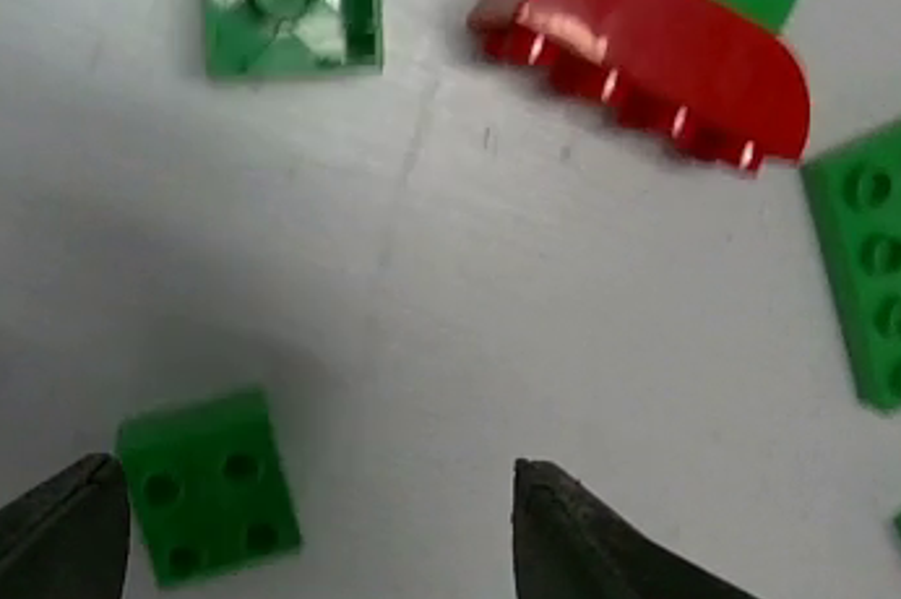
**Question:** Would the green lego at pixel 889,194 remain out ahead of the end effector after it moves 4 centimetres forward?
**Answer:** Yes.

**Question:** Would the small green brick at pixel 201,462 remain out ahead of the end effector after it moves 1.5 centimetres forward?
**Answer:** Yes.

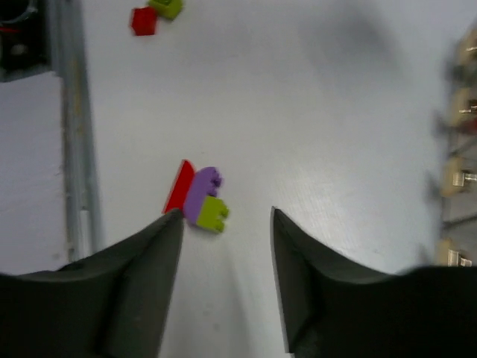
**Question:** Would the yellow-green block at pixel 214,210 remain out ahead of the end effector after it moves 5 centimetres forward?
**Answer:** Yes.

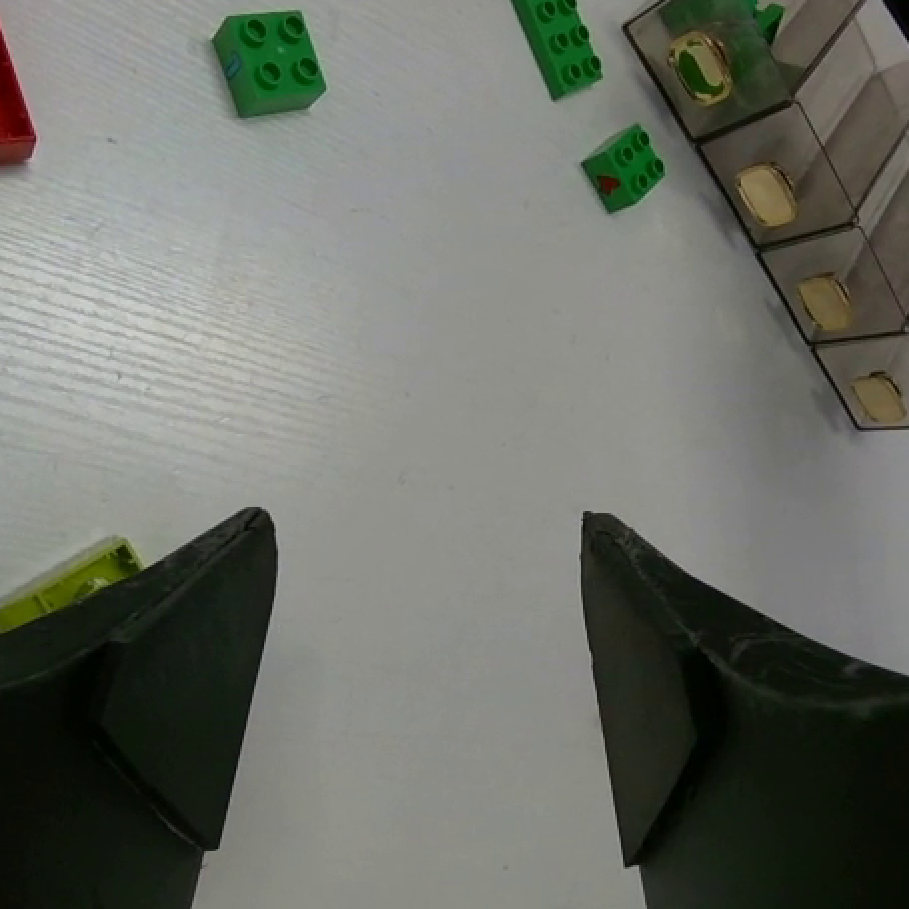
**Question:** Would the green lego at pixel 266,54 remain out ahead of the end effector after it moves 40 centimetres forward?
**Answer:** No.

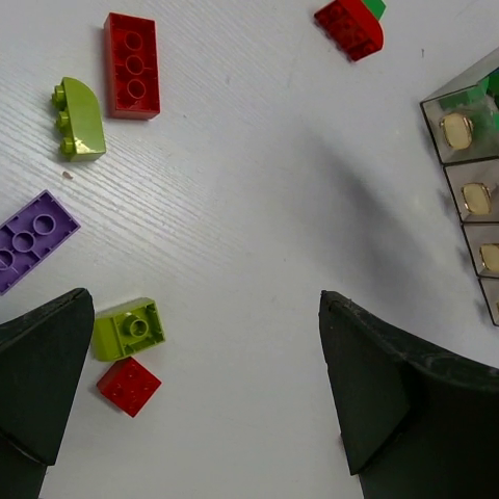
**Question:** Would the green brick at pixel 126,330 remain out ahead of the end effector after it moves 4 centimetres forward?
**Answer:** Yes.

